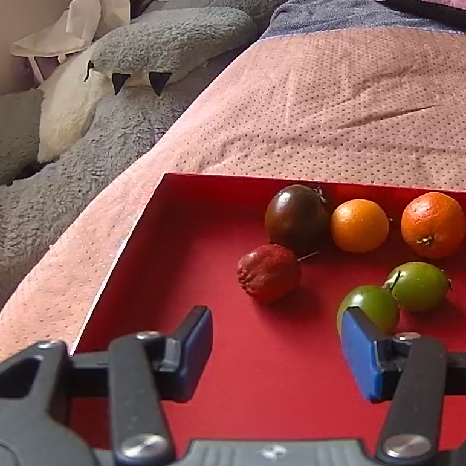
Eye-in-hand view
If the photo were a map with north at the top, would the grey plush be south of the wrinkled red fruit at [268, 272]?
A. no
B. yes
A
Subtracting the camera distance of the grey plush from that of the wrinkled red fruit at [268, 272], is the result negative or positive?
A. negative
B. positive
A
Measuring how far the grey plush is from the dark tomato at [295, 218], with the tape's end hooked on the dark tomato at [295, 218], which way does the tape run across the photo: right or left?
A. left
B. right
A
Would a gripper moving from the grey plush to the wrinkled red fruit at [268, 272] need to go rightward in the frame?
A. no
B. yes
B
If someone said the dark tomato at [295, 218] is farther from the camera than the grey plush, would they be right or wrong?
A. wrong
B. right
A
